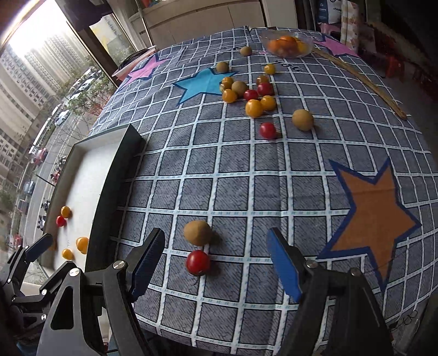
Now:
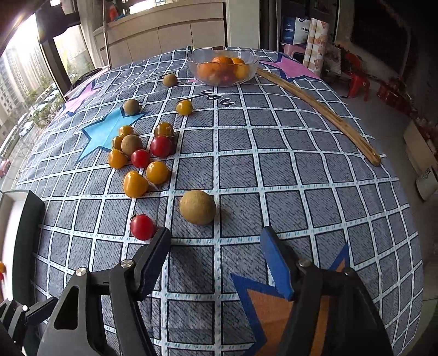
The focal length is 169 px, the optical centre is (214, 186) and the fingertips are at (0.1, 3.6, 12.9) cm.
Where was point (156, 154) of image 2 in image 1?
[262, 94]
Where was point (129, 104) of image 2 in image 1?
[221, 64]
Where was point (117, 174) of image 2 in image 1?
[230, 106]
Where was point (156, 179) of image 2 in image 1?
[269, 107]
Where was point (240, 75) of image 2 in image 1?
[301, 50]
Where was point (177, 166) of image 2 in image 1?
[279, 101]
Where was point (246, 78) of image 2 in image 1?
[305, 53]
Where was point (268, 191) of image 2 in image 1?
[338, 119]
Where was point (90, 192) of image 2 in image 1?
[206, 118]
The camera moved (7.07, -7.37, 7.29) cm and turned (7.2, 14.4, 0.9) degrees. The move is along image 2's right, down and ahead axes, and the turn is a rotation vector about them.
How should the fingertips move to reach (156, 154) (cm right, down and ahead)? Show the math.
Same point in image 1: (262, 94)
Lens distortion: too large to triangulate
Depth by eye ≈ 16.2 cm
Right of the camera ≈ -6.0 cm
Down from the camera ≈ -3.3 cm
From the fingertips = (right, down, depth) - fingertips = (-6.0, -3.3, 16.2) - (0.1, 3.6, 12.9) = (-6.1, -6.9, 3.3) cm
Is that point where the fingertips would close? no
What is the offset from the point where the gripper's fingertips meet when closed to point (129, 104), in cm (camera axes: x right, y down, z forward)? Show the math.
Same point in image 1: (221, 64)
Lens distortion: too large to triangulate
Depth by eye ≈ 21.0 cm
Right of the camera ≈ -12.9 cm
Down from the camera ≈ -12.5 cm
From the fingertips = (right, down, depth) - fingertips = (-12.9, -12.5, 21.0) - (0.1, 3.6, 12.9) = (-13.0, -16.1, 8.1) cm
Is that point where the fingertips would close? no
